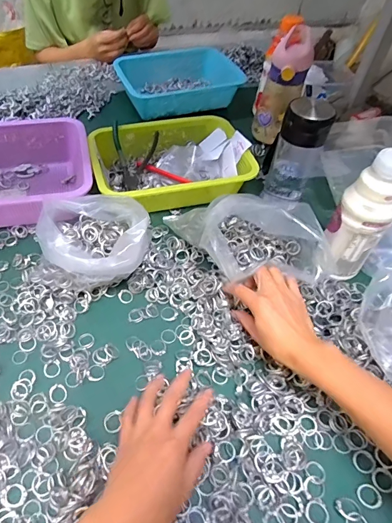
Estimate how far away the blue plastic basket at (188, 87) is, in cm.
87.3
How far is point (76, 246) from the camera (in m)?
0.467
